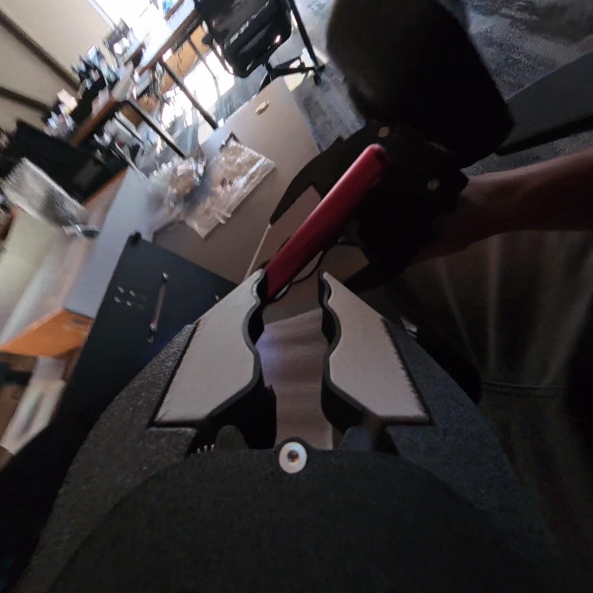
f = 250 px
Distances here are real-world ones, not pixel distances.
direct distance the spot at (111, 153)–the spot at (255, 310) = 103 inches
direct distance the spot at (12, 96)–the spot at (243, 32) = 235 inches
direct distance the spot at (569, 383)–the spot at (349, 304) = 10 inches
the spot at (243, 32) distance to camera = 64 inches
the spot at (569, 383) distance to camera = 8 inches
